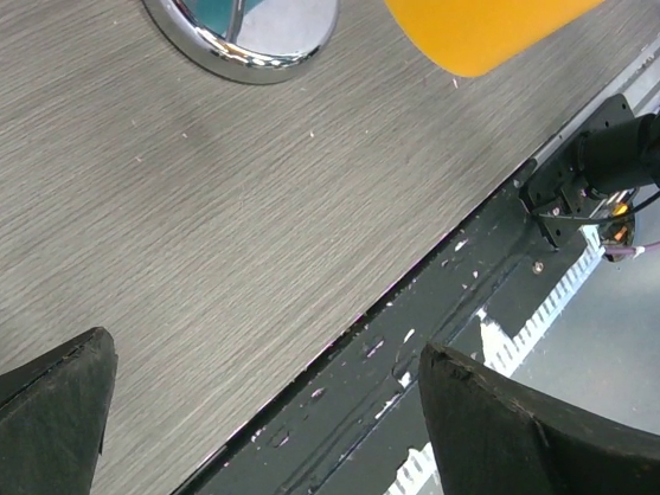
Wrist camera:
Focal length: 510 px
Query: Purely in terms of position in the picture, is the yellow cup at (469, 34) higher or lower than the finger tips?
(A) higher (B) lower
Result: A
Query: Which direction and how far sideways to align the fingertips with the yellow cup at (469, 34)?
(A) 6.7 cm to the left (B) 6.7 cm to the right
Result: B
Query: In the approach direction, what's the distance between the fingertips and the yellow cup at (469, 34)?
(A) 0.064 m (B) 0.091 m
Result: B
